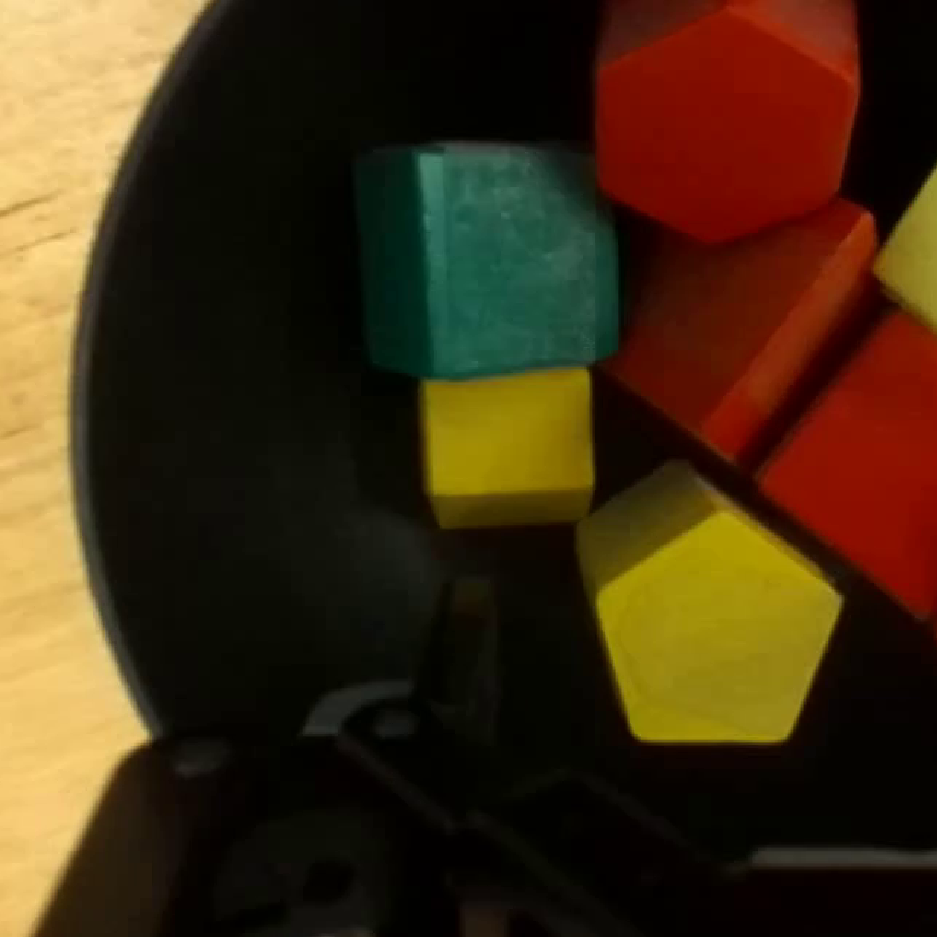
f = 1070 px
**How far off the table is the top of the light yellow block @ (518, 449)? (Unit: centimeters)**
2.7 cm

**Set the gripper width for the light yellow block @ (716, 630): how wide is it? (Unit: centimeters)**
3.5 cm

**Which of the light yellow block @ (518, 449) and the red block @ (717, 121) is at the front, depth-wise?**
the red block

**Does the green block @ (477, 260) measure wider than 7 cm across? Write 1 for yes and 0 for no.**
0

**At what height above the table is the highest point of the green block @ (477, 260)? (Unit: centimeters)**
4.2 cm

